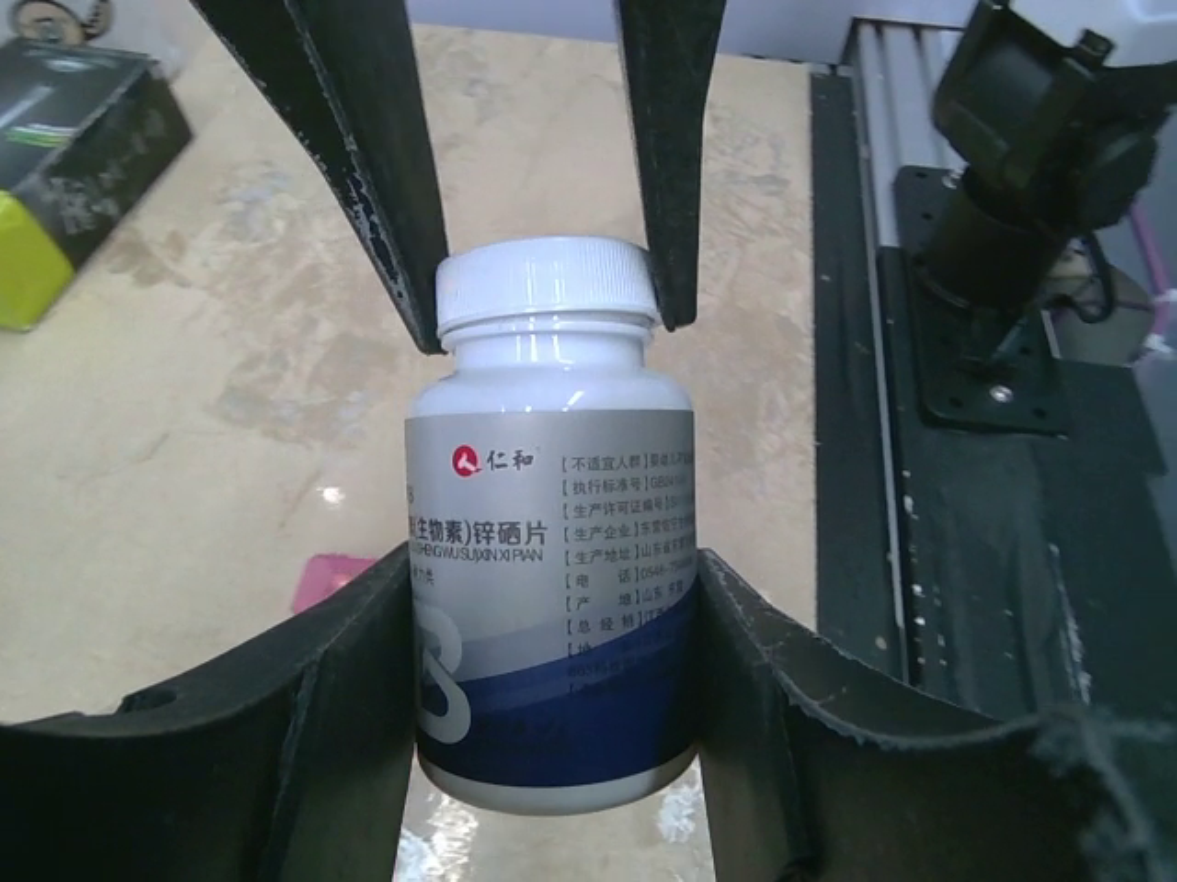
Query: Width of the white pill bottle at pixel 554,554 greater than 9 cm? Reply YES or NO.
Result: NO
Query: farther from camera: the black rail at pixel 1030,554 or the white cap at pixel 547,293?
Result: the black rail
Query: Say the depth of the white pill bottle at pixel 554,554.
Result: 4 in
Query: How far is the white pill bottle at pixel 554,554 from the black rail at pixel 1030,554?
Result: 11 in
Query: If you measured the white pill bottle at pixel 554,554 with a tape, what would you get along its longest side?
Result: 3 in
